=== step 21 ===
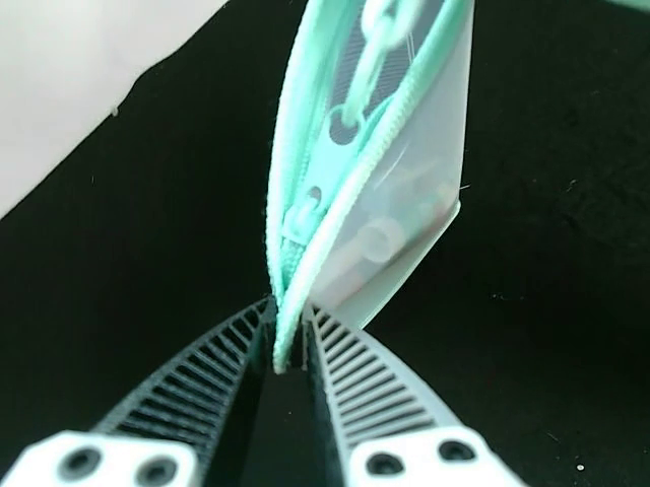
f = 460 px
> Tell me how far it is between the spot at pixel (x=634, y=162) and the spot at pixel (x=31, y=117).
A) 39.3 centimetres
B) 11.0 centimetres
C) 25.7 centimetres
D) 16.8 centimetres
A
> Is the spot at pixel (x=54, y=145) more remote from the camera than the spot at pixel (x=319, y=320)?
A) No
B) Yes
B
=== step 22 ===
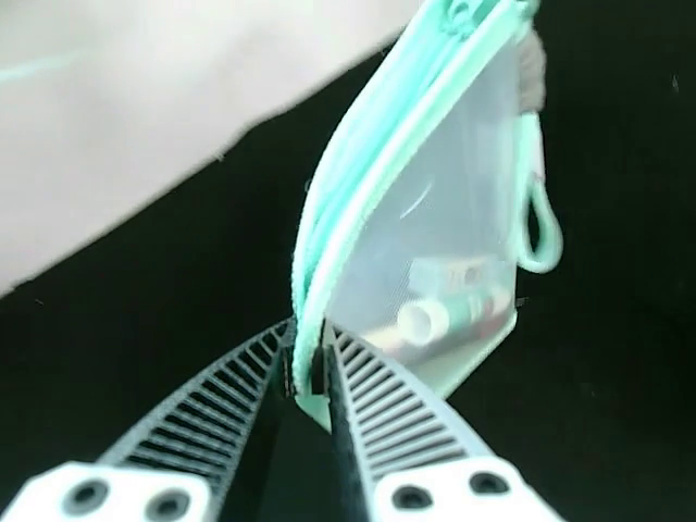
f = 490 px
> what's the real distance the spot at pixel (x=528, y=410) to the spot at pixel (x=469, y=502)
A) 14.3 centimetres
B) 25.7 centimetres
B
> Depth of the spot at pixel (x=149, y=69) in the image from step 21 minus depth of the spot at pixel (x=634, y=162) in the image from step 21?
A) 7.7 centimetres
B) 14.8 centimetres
A
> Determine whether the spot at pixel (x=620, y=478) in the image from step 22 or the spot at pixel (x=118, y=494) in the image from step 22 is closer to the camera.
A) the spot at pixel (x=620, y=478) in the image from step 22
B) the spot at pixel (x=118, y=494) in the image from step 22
B
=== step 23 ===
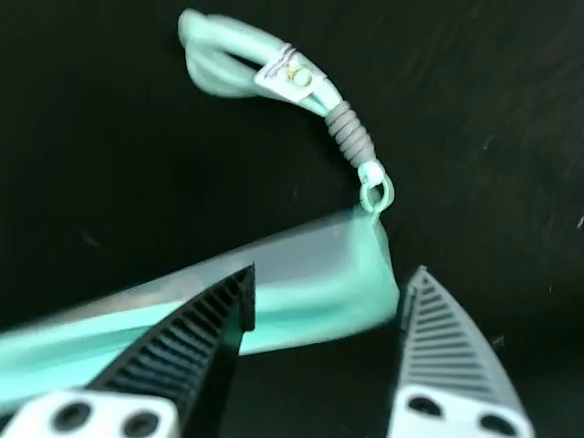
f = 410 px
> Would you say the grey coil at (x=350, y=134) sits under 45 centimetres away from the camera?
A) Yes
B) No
A
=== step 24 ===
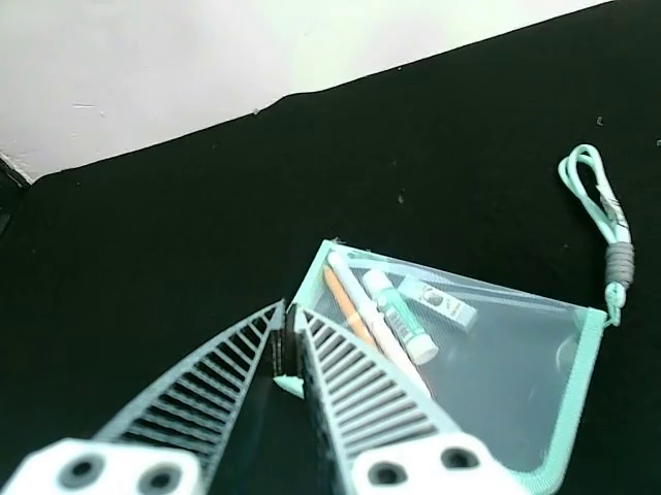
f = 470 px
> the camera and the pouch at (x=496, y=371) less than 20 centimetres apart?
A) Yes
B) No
B
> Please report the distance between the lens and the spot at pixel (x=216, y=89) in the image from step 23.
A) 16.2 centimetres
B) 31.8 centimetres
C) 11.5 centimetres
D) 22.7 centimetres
D
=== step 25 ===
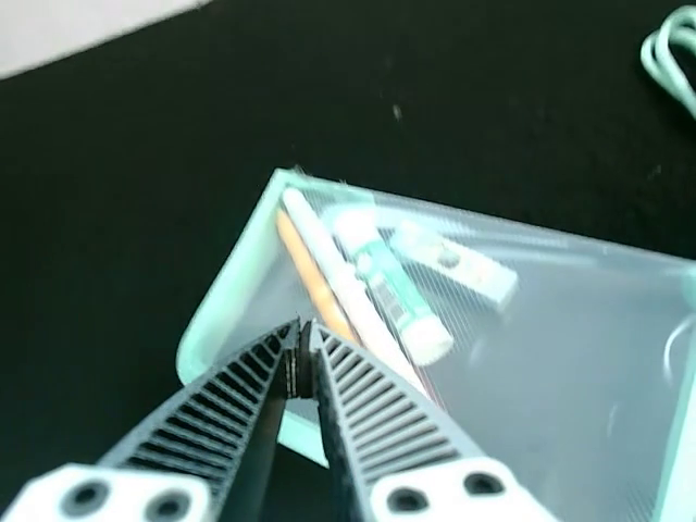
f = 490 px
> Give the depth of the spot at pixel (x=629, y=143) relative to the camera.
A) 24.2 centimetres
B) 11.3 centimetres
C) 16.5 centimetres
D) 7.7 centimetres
A
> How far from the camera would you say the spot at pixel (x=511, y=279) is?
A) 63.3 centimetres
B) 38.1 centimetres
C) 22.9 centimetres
C
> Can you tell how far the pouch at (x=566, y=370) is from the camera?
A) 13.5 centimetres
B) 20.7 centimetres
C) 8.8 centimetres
B
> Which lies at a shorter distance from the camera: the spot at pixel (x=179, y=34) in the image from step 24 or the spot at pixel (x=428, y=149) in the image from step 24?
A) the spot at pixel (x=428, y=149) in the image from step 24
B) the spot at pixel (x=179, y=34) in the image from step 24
A
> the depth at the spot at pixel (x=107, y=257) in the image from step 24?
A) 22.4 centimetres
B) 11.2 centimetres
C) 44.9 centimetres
C
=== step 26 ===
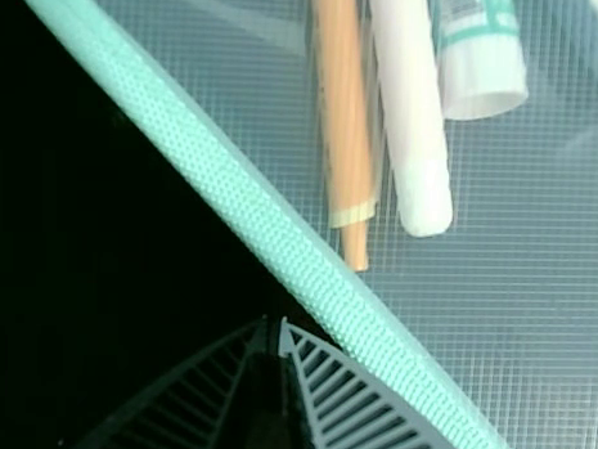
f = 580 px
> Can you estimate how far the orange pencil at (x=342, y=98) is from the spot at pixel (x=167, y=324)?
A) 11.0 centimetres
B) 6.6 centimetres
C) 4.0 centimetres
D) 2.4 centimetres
B
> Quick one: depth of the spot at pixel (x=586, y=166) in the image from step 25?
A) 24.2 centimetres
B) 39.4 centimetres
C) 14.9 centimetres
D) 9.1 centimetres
A
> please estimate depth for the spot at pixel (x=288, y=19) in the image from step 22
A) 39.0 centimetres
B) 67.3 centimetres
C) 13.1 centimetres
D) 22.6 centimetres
A
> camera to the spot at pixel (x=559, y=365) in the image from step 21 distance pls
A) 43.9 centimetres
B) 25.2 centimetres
B
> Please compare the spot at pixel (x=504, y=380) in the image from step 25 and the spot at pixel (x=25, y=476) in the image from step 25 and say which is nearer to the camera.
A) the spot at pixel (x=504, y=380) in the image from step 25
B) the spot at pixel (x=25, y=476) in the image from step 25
A
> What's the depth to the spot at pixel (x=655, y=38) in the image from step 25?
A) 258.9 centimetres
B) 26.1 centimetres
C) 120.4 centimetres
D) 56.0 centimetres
B
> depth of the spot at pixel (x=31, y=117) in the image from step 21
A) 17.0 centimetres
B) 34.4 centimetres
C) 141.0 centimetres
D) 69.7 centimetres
B
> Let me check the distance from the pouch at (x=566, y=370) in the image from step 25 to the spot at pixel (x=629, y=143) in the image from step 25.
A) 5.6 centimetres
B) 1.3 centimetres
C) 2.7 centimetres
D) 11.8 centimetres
D
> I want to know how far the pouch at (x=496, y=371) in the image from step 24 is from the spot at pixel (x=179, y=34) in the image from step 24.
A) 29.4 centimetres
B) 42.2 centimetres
B
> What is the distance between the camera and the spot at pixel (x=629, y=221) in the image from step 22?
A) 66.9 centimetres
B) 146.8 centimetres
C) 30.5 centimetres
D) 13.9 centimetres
C
